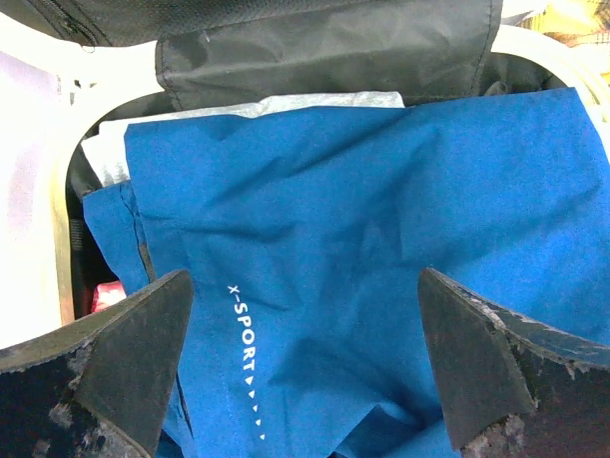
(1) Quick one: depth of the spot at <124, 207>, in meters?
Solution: 0.265 m
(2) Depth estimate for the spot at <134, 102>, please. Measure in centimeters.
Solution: 29.3 cm
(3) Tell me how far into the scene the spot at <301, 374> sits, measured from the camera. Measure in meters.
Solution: 0.247 m
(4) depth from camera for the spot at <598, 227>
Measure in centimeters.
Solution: 20.8 cm
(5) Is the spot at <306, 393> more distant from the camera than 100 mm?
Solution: yes
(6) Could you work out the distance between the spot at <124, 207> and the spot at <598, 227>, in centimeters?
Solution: 28.9 cm
